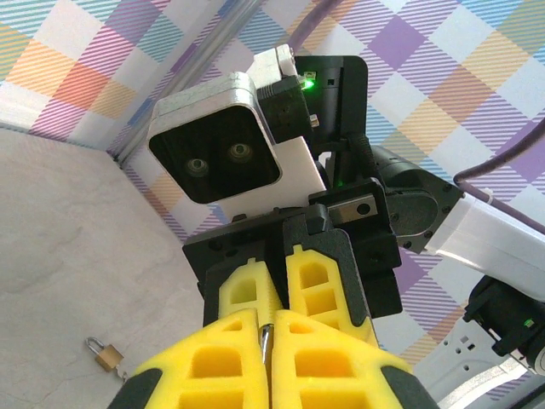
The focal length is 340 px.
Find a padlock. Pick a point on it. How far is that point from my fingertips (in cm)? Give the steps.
Where the fingertips would meet: pixel (270, 332), depth: about 9.3 cm
Padlock: pixel (108, 357), depth: about 39.3 cm
Forward = object depth - fingertip depth = 39.3 - 9.3 = 30.0 cm
Right of the fingertips: about -18.9 cm
Down from the fingertips: about 14.5 cm
Distance = sqrt(forward^2 + right^2 + down^2) = sqrt(30.0^2 + (-18.9)^2 + 14.5^2) = 38.3 cm
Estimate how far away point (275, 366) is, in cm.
6.5
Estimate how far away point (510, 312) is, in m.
0.346
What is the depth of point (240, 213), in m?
0.167
